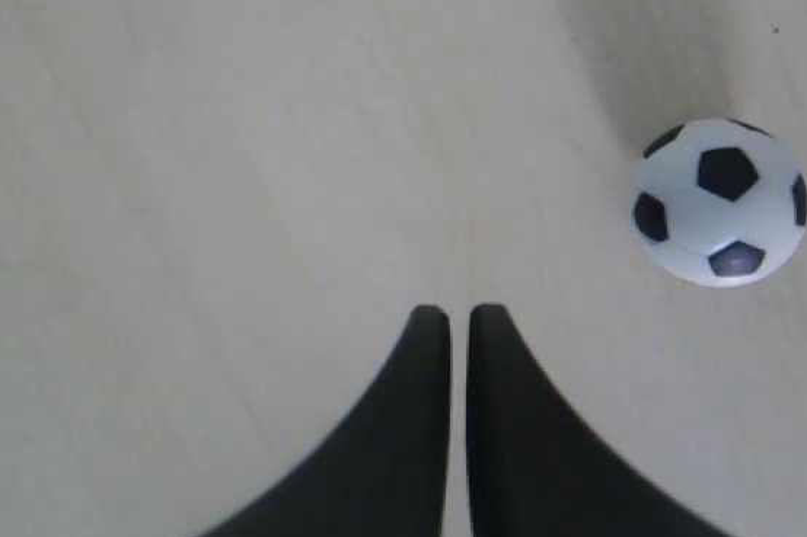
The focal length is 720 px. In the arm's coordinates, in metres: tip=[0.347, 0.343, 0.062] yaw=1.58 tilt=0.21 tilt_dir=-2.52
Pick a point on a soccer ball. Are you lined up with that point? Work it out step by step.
Soccer ball: pixel (720, 211)
Spot straight below the gripper: (486, 253)
Error right in the picture ≈ 0.045 m
Error up in the picture ≈ 0.022 m
Picture right, in the arm's axes = (cos(yaw), sin(yaw)) = (cos(1.58), sin(1.58)) = (-0.009, 1.000)
Picture up, in the arm's axes = (-sin(yaw), cos(yaw)) = (-1.000, -0.009)
Move = error right * picture right + error up * picture up = 0.045 * (-0.009, 1.000) + 0.022 * (-1.000, -0.009) = (-0.022, 0.045) m
Target = tip + move = (0.347, 0.343) + (-0.022, 0.045) = (0.325, 0.388) m
Length of the move = sqrt((-0.022)^2 + 0.045^2) = 0.050 m
Lined up (within 0.02 m)? 0.050 >= 0.02, so no
